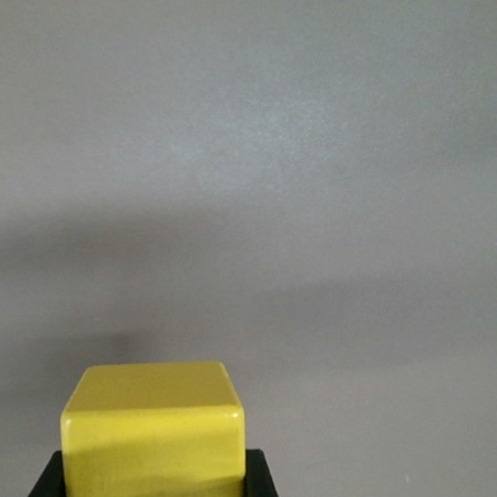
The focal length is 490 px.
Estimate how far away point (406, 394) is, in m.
0.285
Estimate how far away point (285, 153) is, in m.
0.256
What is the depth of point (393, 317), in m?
0.275
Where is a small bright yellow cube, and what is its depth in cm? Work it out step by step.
Location: (153, 432)
Edges: (64, 475), (245, 465)
Apparent span = sqrt((245 - 64)^2 + (475 - 465)^2) = 181 px
Actual span ≈ 4.9 cm
Depth = focal length * actual span / apparent span = 490 * 4.9 / 181 = 13.3 cm
